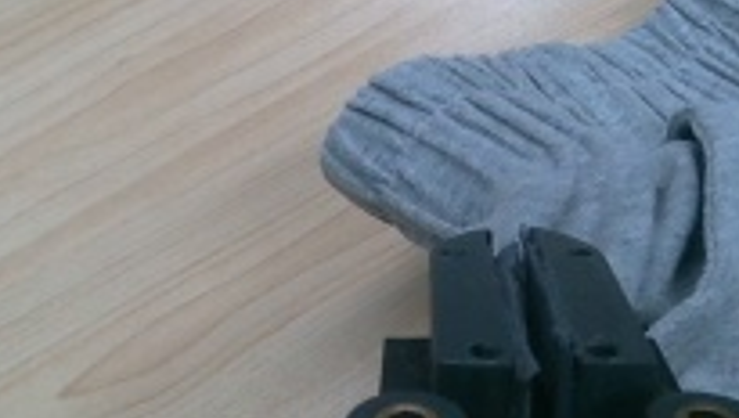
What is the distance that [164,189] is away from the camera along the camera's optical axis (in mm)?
222

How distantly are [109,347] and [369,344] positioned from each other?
0.07m

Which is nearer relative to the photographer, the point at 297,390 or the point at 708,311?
the point at 708,311

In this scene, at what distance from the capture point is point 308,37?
24.7 cm

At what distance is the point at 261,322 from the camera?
19.6 cm

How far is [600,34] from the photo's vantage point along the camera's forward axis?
23.3 centimetres

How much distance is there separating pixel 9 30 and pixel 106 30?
3.3cm

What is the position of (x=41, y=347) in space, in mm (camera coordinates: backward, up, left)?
(-200, -35, 81)

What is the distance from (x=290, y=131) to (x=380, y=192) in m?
0.06

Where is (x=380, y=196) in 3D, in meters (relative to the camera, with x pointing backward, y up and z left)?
(-0.178, 0.003, -0.003)

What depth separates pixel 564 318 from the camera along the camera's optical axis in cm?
8.8

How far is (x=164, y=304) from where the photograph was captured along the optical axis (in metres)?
0.20

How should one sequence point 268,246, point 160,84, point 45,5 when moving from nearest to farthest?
point 268,246 < point 160,84 < point 45,5

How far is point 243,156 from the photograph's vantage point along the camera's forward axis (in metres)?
0.23

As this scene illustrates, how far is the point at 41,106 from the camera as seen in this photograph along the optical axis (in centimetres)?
24.6

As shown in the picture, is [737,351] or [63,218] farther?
[63,218]

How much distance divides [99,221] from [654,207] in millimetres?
145

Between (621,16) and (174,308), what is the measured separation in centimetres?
15.5

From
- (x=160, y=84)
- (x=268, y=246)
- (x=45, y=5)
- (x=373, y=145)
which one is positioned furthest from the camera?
(x=45, y=5)

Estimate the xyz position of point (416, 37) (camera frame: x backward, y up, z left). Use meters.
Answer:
(-0.241, 0.052, -0.015)

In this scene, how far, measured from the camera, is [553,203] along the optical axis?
16.7cm

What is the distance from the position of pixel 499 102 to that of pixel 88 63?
0.453 feet

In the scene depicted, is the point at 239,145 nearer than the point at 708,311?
No
